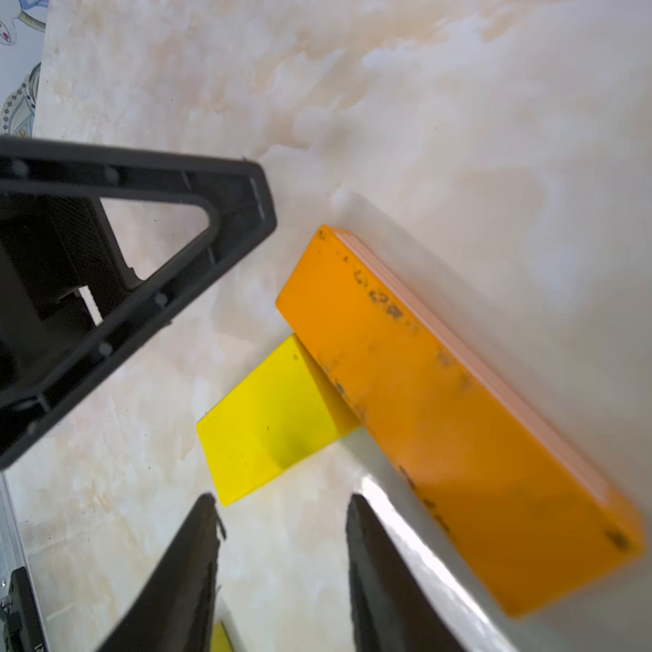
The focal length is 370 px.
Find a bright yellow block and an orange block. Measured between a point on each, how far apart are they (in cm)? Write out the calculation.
Bright yellow block: pixel (282, 415), depth ≈ 10.9 cm
Orange block: pixel (539, 526), depth ≈ 6.7 cm
Gap in the image plane ≈ 4.9 cm
Depth gap = 10.9 − 6.7 = 4.2 cm
Straight-line distance = √(gap in the image plane² + depth gap²) = √(4.9² + 4.2²) = 6.5 cm
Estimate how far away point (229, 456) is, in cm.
12.5
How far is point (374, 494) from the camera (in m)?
0.105
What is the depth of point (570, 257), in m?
0.075
